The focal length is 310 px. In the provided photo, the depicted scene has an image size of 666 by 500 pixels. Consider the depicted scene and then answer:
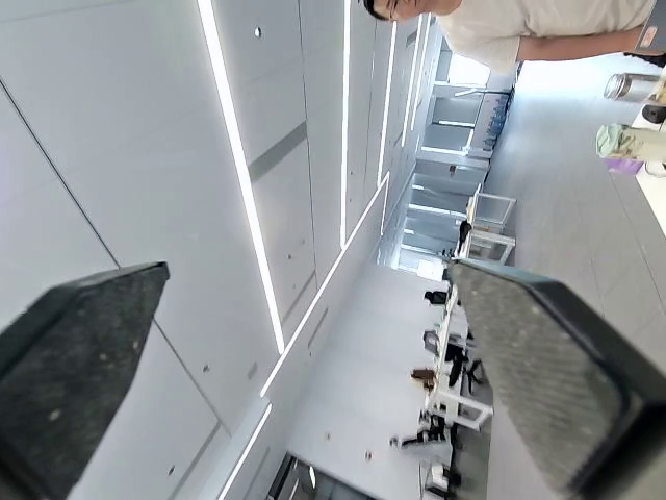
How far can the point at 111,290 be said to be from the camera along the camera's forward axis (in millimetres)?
70

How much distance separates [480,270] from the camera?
80mm

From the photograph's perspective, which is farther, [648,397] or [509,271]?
[509,271]

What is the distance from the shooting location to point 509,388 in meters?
0.069

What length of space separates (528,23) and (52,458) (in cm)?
151.6

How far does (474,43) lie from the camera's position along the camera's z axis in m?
1.163

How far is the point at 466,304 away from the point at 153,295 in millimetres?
86

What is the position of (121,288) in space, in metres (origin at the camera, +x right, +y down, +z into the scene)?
(-0.048, 0.006, 0.074)

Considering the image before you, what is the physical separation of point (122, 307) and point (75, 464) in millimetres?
31

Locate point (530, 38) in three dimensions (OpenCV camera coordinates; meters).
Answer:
(0.722, -0.802, 1.123)

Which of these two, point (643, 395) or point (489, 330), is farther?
point (489, 330)

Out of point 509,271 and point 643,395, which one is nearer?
point 643,395

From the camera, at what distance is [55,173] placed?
1.204 metres

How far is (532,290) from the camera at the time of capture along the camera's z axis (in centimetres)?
6.3

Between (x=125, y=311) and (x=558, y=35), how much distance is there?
1.558 m

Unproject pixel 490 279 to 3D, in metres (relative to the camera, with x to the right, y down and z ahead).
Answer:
(0.038, 0.004, 0.075)

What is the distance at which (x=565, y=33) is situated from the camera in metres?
1.080

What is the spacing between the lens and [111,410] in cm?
7.0

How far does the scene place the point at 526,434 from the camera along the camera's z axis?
0.064m

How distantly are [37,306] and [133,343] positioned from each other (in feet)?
0.082
